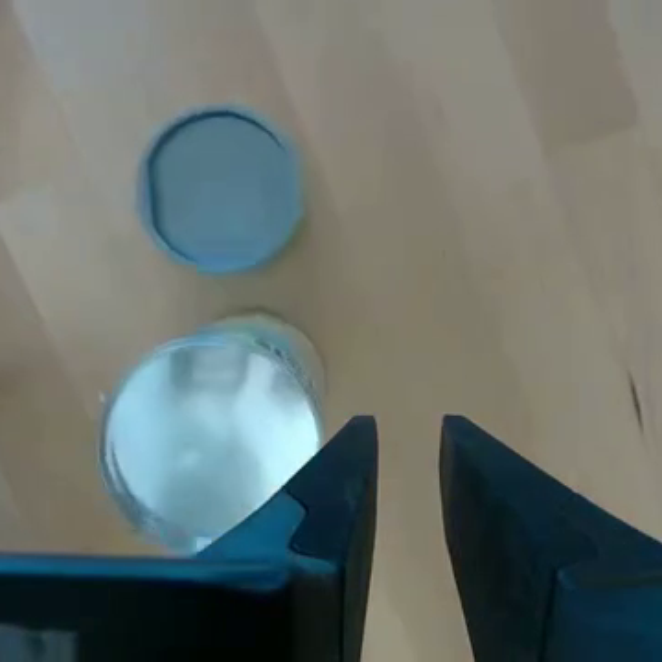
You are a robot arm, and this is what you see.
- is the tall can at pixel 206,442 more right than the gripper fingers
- no
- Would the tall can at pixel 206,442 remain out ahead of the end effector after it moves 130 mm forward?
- no
